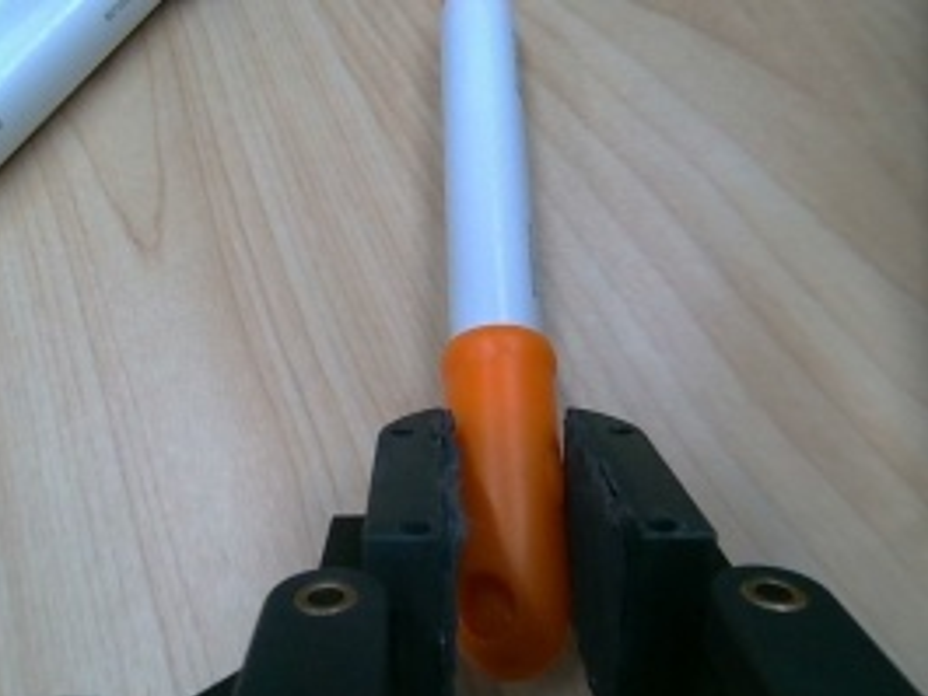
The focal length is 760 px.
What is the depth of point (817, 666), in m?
0.058
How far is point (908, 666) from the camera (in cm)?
10.7
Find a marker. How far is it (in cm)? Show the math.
Location: (499, 351)
Opposite edges: (451, 341), (542, 335)
Span in pixels = sqrt((542 - 451)^2 + (341 - 335)^2) = 91 px
Real span ≈ 1.1 cm
Distance = focal length * real span / span in pixels = 760 * 1.1 / 91 = 9.2 cm
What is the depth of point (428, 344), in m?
0.128
